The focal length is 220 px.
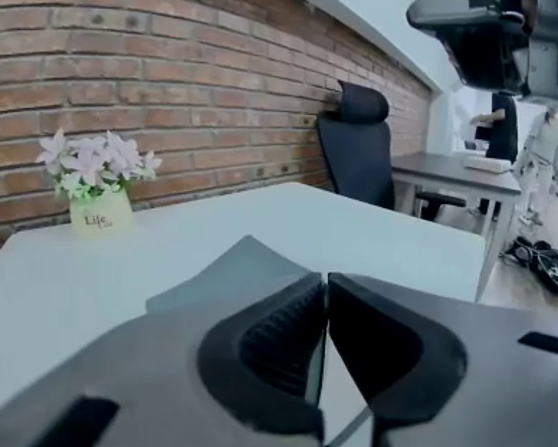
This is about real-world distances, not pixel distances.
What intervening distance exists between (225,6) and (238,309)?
75.4 cm

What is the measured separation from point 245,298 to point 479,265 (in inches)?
15.24

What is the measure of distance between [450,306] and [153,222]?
52.0cm

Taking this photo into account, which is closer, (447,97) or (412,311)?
(412,311)

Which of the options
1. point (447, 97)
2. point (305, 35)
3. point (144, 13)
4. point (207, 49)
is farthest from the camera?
point (447, 97)

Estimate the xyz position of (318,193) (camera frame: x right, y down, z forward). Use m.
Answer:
(0.119, -0.090, 0.650)

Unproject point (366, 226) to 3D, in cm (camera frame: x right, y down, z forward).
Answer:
(18.3, 1.1, 44.1)

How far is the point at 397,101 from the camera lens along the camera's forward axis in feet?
3.957

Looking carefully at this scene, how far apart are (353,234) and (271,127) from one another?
1.603 feet

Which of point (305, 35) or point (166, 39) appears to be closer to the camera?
point (166, 39)

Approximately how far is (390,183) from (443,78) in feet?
5.386

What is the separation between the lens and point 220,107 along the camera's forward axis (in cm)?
57.4

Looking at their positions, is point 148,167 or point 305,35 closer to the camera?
point 148,167

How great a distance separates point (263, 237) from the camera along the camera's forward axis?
0.417 m

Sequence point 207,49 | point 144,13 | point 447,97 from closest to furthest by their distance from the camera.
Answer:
point 144,13, point 207,49, point 447,97

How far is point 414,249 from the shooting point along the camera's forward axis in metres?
0.347

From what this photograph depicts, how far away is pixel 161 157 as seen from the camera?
53.7 centimetres

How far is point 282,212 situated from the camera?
1.721 ft

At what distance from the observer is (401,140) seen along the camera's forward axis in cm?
140.2

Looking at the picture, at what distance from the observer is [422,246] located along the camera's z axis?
351mm

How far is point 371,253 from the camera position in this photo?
1.153ft

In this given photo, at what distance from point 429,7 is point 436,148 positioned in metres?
2.404

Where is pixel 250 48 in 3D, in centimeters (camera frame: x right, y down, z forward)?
(-11.2, -53.5, 54.3)
